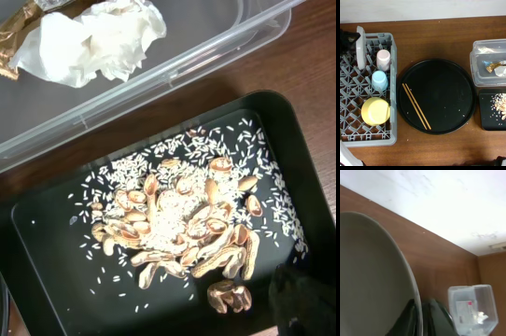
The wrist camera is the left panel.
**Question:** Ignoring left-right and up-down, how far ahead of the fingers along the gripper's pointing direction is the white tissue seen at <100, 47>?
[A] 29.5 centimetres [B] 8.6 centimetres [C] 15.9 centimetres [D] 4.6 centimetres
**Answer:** C

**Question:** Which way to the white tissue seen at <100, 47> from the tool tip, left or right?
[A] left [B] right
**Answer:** A

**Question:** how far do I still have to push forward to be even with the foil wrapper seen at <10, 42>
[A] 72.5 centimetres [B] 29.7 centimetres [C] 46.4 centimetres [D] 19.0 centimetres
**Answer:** D

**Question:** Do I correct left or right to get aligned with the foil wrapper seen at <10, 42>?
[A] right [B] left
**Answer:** B

